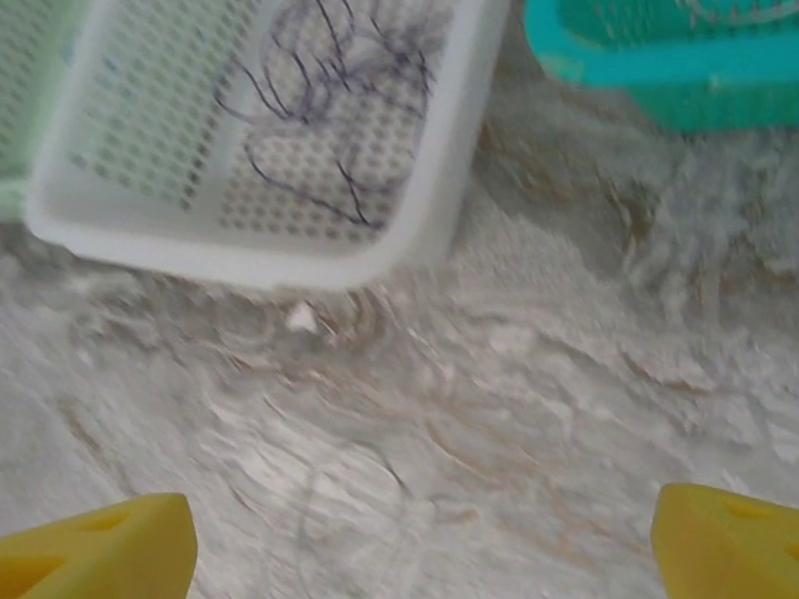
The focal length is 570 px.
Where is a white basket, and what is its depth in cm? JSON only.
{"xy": [146, 181], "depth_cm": 36.9}
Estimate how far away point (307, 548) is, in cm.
31.0
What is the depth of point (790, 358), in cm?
23.5
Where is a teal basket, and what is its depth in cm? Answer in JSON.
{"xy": [608, 25], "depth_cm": 23.9}
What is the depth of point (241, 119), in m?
0.41
